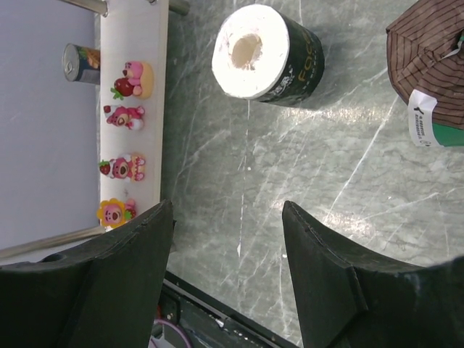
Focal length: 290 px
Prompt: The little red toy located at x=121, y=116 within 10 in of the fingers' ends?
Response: No

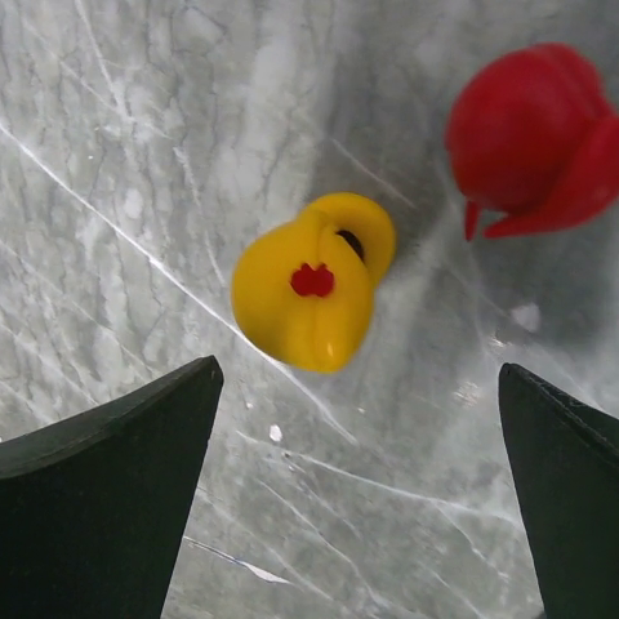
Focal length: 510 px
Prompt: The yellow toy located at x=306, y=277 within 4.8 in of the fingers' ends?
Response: Yes

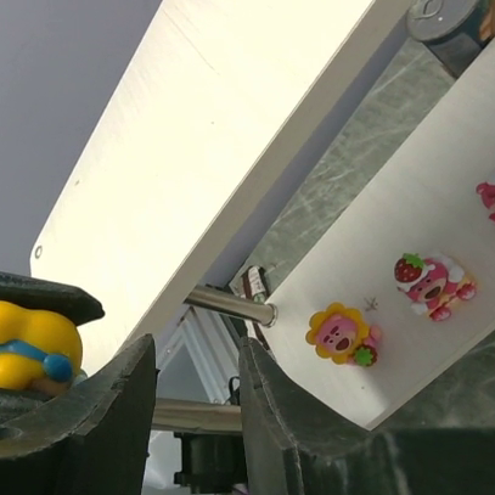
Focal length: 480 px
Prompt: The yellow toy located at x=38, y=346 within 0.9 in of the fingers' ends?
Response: No

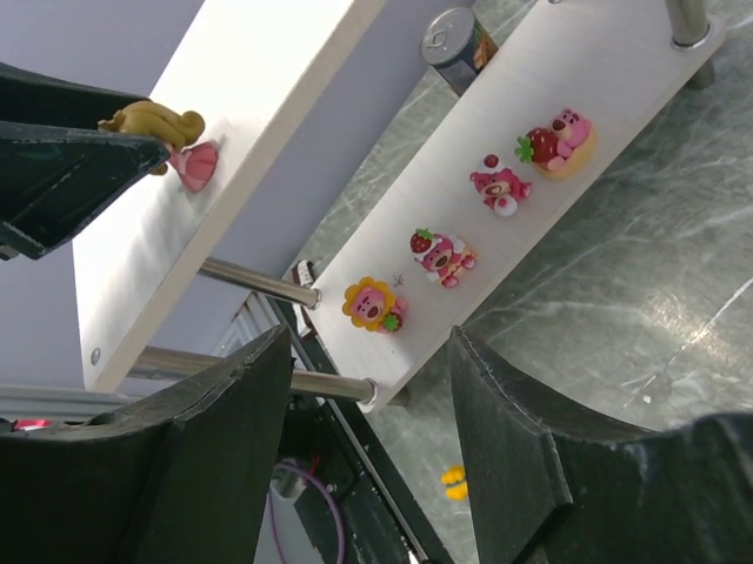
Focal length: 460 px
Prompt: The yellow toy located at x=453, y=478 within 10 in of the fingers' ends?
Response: No

